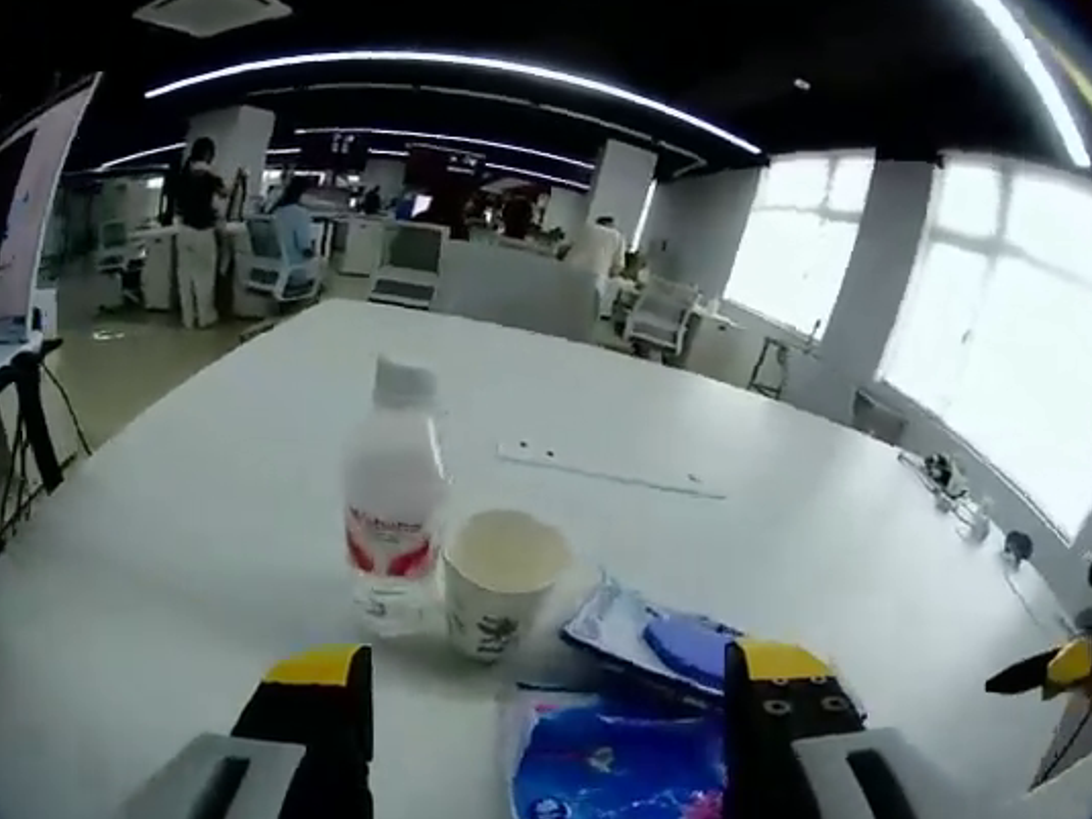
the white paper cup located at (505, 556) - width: 5.9 cm.
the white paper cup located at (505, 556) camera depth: 23.2 cm.
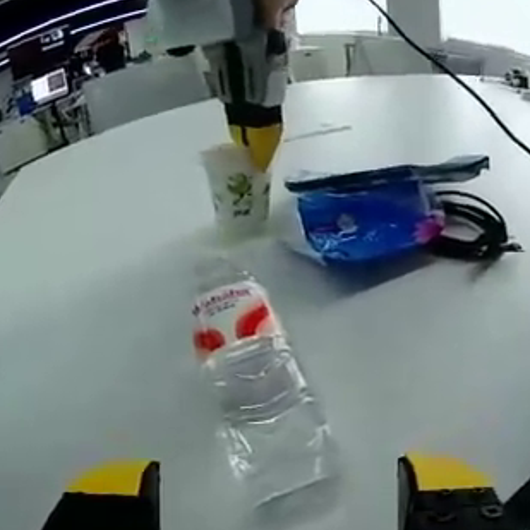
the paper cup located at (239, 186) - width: 5.7 cm.
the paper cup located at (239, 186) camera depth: 32.1 cm.
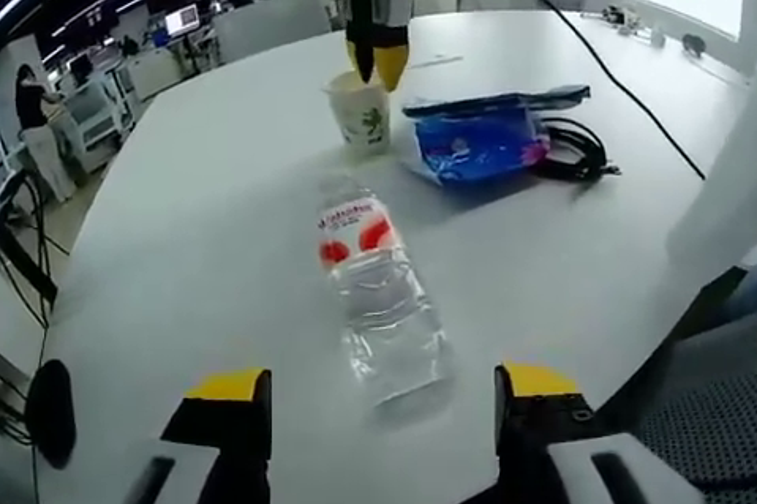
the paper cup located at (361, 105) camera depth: 31.2 cm.
